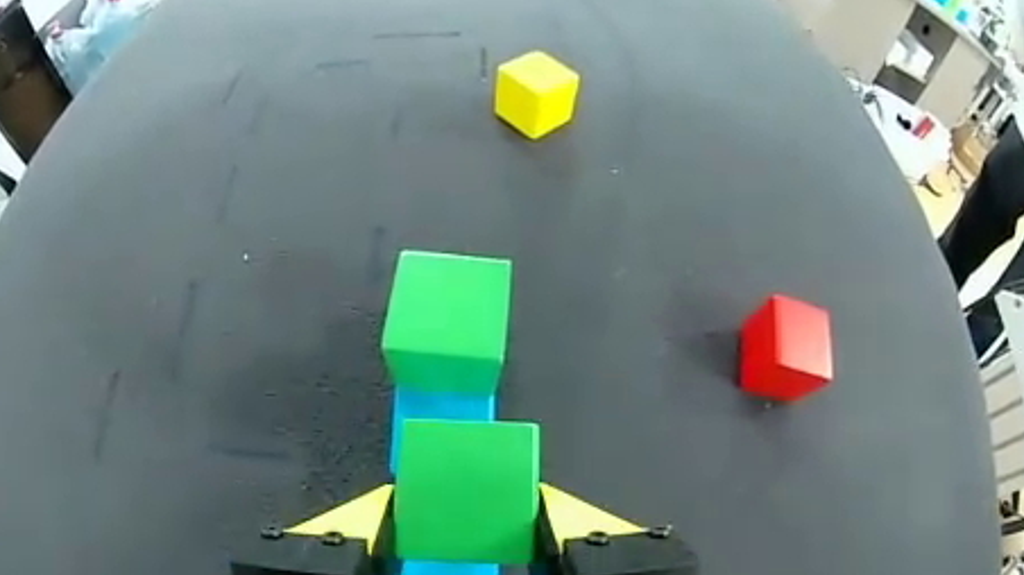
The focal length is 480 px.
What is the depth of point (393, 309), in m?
0.120
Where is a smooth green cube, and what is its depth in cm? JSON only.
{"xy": [467, 485], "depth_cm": 9.1}
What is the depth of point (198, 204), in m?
0.214
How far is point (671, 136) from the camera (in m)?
0.240
